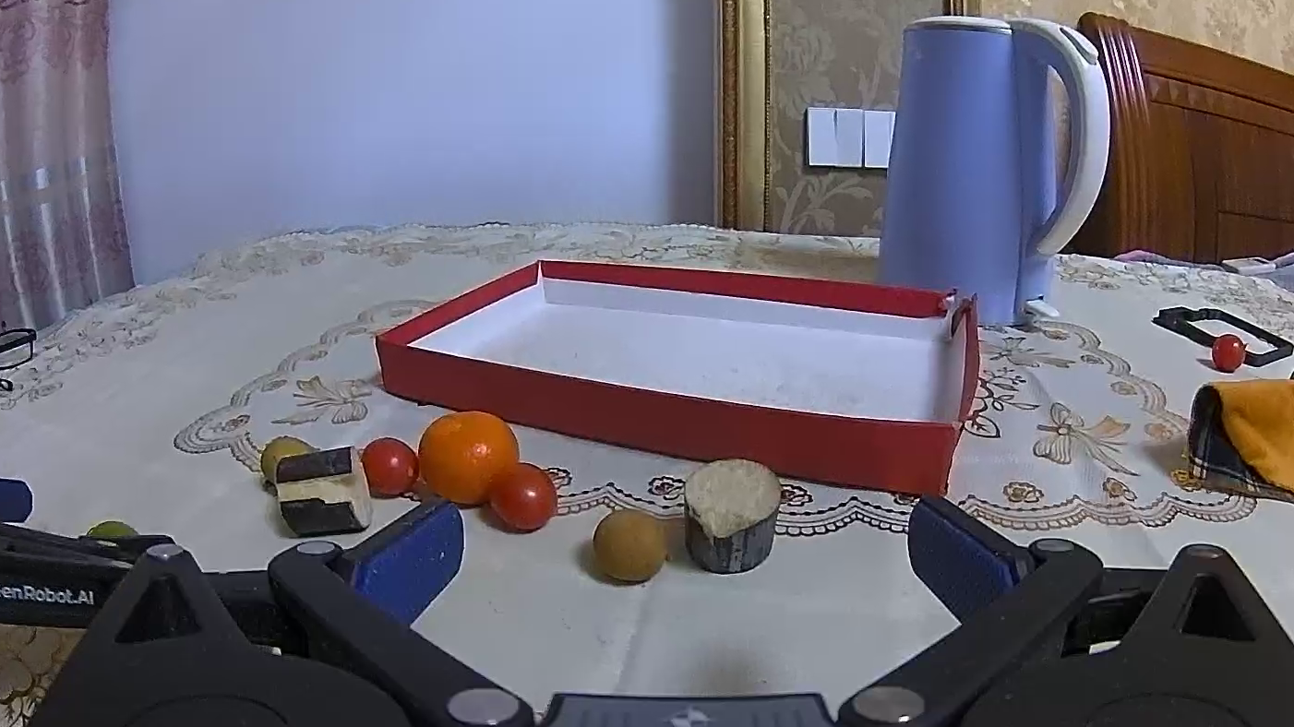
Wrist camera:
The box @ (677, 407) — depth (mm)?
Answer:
302 mm.
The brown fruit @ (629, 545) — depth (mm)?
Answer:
230 mm.
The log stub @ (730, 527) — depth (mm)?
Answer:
227 mm.
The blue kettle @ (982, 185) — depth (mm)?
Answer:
461 mm.
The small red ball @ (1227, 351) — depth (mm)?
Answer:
387 mm.
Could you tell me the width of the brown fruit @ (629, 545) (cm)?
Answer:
2.7 cm.
